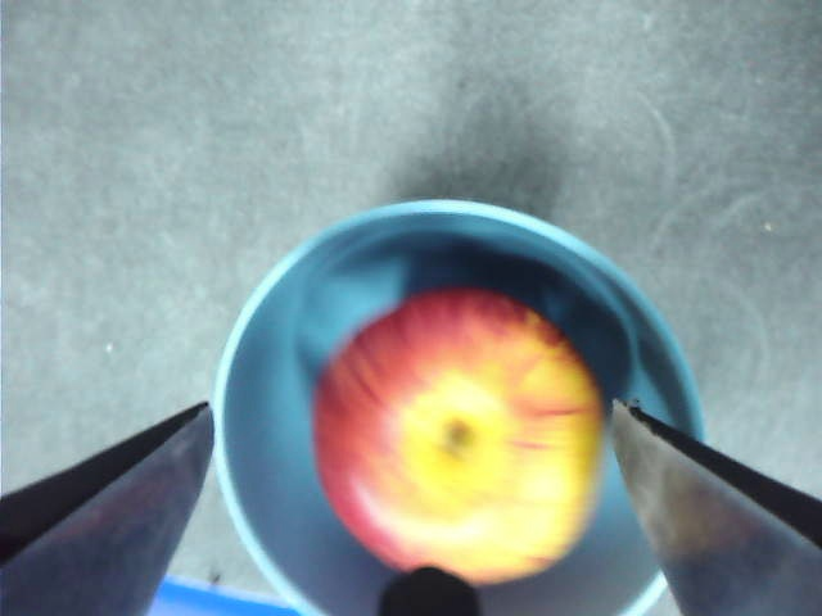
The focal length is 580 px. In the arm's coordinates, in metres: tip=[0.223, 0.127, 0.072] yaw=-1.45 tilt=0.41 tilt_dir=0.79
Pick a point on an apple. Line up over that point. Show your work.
Apple: at (460, 435)
Going straight down, the gripper lands at: (420, 417)
Offset right in the image ≈ 0.009 m
Offset up in the image ≈ -0.003 m
Image right, in the arm's axes = (cos(yaw), sin(yaw)) = (cos(-1.45), sin(-1.45)) = (0.121, -0.993)
Image up, in the arm's axes = (-sin(yaw), cos(yaw)) = (0.993, 0.121)
Move = offset right × image right + offset up × image up = 0.009 × (0.121, -0.993) + (-0.003) × (0.993, 0.121) = (-0.002, -0.009) m
Goal = tip + move = (0.223, 0.127) + (-0.002, -0.009) = (0.221, 0.118) m
Length of the move = √((-0.002)² + (-0.009)²) = 0.009 m
Lined up to begin with (within 0.02 m)? 0.009 < 0.02, so yes
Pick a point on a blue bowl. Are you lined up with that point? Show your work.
Blue bowl: at (265, 385)
Going straight down, the gripper lands at: (420, 417)
Offset right in the image ≈ -0.052 m
Offset up in the image ≈ 0.001 m
Image right, in the arm's axes = (cos(yaw), sin(yaw)) = (cos(-1.45), sin(-1.45)) = (0.121, -0.993)
Image up, in the arm's axes = (-sin(yaw), cos(yaw)) = (0.993, 0.121)
Move = offset right × image right + offset up × image up = -0.052 × (0.121, -0.993) + 0.001 × (0.993, 0.121) = (-0.005, 0.052) m
Goal = tip + move = (0.223, 0.127) + (-0.005, 0.052) = (0.218, 0.179) m
Length of the move = √((-0.005)² + 0.052²) = 0.052 m
Lined up (within 0.02 m)? 0.052 ≥ 0.02, so no
